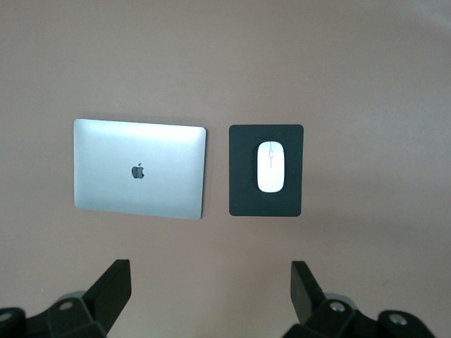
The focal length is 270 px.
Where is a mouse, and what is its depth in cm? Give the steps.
Position in the image: (270, 153)
Edges: (270, 141), (270, 192)
Apparent size = 192 − 141 = 51 px
Real size ≈ 11.1 cm
Depth = focal length × real size / apparent size = 270 × 11.1 / 51 = 58.8 cm
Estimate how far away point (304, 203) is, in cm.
62.5
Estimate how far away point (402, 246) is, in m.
0.626
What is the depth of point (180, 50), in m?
0.596
